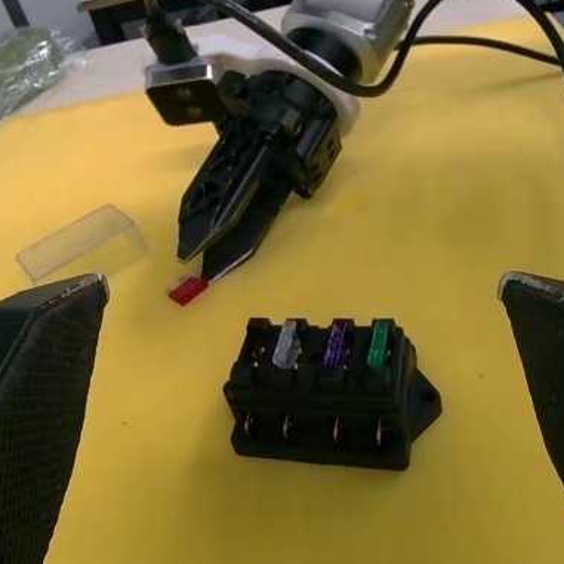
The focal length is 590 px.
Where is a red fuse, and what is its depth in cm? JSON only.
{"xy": [193, 286], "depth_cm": 29.9}
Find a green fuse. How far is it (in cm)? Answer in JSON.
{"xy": [379, 327], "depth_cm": 20.3}
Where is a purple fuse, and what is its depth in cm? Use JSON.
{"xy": [336, 350], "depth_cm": 20.1}
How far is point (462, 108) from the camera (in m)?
0.38
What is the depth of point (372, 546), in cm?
17.7
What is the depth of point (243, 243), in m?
0.31
